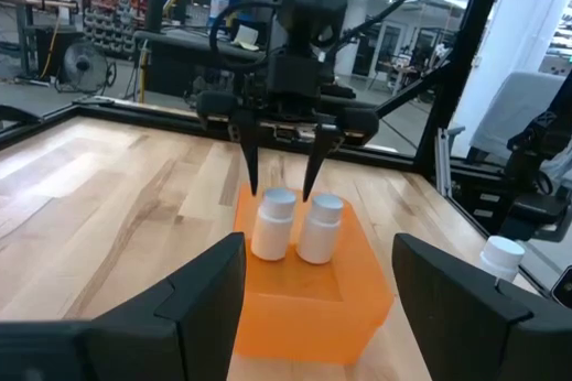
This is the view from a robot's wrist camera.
> Which way must you shift to be aligned with the round cap seen at (277, 208): left or right?
Left
> Looking down the gripper's axis, how far ahead of the tips is the round cap seen at (277, 208) in mm?
243 millimeters
> How far ahead of the fingertips, in the direction they point, is the bottle seen at (321, 225) in mm?
255 millimeters
> From fingertips to the orange basket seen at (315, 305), what's the distance in mm?
147 millimeters
